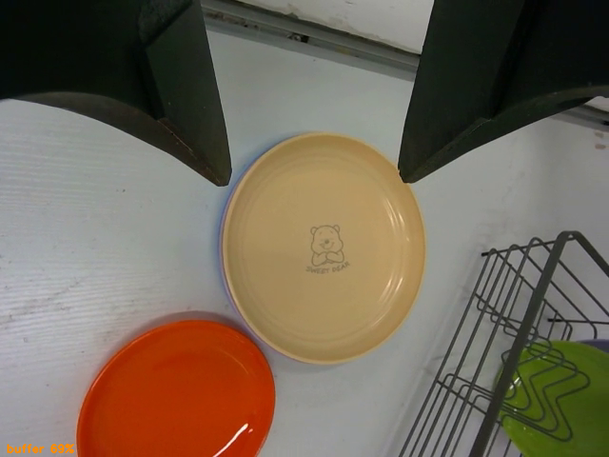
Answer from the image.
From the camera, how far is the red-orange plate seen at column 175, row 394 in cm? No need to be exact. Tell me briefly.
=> The red-orange plate seen at column 175, row 394 sits about 30 centimetres away.
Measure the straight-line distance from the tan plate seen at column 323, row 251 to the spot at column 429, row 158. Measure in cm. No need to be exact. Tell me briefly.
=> roughly 24 centimetres
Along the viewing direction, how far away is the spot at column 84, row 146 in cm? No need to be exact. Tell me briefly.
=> The depth is 28 centimetres.
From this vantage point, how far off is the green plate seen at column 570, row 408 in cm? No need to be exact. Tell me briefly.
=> Maybe 41 centimetres.
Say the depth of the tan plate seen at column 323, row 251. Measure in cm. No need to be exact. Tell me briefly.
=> The tan plate seen at column 323, row 251 sits about 34 centimetres away.
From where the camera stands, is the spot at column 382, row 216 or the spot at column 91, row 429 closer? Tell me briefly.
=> The spot at column 91, row 429.
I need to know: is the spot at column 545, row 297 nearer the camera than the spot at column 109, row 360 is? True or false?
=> false
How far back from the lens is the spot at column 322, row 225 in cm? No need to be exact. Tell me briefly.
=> Around 34 centimetres.
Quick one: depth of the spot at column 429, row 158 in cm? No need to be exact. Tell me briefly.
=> I'd say 11 centimetres.
